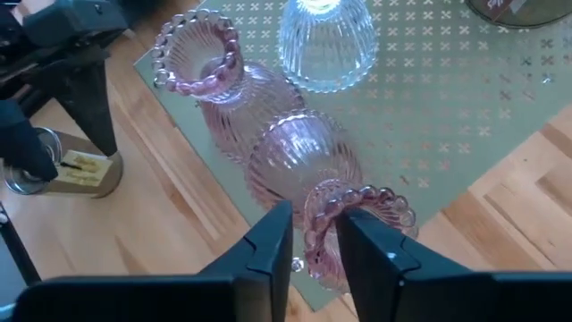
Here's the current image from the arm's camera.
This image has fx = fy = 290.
Camera view: the perforated board at [465, 106] left or right of the gripper?
Answer: To grasp the perforated board at [465, 106], the jaws have to slide right.
The perforated board at [465, 106] — depth, in centimetres?
Answer: From where the picture was taken, the perforated board at [465, 106] is about 18.0 cm away.
How far up or down in the gripper frame must the TCP shift to be aligned with the perforated board at [465, 106], in centimetres?
Answer: Seen from the wrist camera, the perforated board at [465, 106] sits off the gripper axis vertically, at 2.4 cm up.
